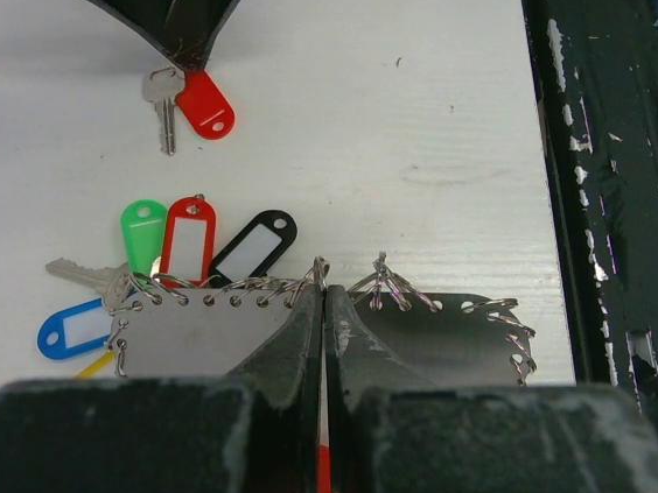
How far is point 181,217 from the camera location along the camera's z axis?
0.692ft

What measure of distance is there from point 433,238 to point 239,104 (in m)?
0.121

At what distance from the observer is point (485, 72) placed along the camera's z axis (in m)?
0.239

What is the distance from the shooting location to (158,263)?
205 millimetres

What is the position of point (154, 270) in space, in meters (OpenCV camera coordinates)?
(-0.078, 0.011, 0.204)

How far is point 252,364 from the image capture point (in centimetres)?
8.4

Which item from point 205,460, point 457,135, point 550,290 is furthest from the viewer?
point 457,135

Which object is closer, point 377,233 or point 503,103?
point 377,233

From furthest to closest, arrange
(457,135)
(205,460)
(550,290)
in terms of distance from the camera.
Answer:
(457,135) > (550,290) > (205,460)

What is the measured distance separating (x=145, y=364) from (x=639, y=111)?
259 millimetres

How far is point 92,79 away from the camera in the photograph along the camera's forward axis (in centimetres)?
24.2

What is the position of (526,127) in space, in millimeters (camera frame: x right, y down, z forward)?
(101, -61, 229)

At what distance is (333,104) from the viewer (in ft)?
0.770

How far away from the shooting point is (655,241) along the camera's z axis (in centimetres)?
20.7

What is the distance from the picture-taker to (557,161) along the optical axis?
223 millimetres

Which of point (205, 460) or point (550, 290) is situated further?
point (550, 290)

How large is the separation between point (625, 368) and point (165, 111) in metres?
0.248

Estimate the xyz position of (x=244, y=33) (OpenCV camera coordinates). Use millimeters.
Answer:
(-47, -119, 250)

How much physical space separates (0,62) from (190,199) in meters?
0.144

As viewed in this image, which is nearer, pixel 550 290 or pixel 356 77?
pixel 550 290

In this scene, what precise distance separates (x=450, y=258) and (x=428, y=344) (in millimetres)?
68

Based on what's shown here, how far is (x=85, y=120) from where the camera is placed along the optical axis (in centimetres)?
23.5

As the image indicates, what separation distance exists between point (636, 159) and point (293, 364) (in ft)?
0.714
